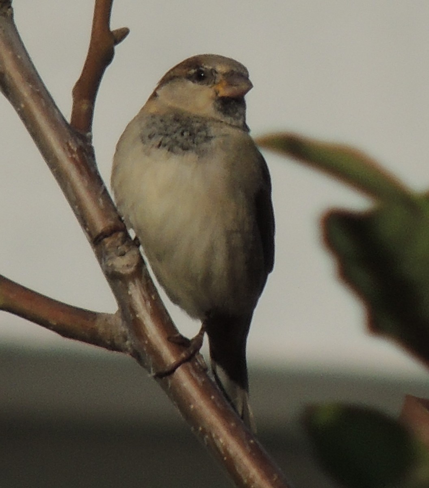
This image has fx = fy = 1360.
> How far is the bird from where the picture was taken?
about 46.7 centimeters
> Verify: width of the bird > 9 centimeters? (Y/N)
N
